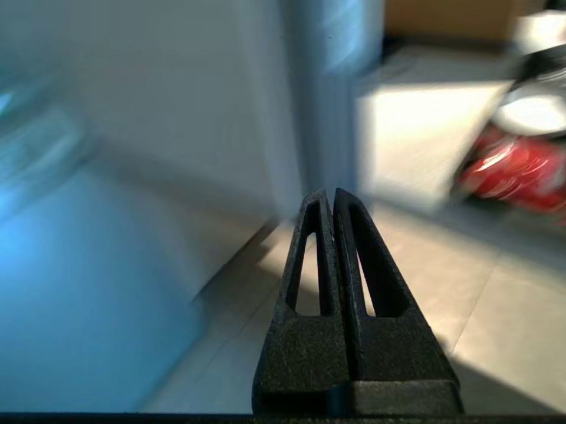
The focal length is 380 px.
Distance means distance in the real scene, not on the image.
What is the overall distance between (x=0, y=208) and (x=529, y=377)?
4.428ft

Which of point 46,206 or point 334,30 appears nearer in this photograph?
point 334,30

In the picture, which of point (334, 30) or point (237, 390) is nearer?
point (334, 30)

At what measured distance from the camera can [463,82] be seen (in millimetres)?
605

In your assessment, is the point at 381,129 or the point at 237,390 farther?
the point at 237,390

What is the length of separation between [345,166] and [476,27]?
1.325 ft

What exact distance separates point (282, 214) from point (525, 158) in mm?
271

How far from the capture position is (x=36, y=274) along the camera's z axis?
74.2 centimetres

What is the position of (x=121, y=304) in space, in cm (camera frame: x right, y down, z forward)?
(-39.1, 22.3, 93.0)

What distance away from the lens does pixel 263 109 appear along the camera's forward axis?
1.059 feet

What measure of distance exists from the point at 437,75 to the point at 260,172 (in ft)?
1.420

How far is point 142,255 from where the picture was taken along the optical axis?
0.946m

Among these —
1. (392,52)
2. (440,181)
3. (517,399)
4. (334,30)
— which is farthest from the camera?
(517,399)

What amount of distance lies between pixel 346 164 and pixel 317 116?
7.6 cm

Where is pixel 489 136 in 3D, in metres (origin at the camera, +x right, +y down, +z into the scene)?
(0.267, -0.098, 0.482)

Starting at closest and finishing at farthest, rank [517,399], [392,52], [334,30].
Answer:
[334,30], [392,52], [517,399]

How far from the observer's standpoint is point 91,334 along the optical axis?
0.884 meters

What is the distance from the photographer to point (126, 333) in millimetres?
971

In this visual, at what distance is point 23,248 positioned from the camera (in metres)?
0.709

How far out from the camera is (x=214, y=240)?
1.275m

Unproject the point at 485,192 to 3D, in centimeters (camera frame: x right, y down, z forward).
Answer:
(22.4, -2.2, 41.3)

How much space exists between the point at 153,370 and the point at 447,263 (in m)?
1.070

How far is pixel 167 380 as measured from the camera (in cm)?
116.8
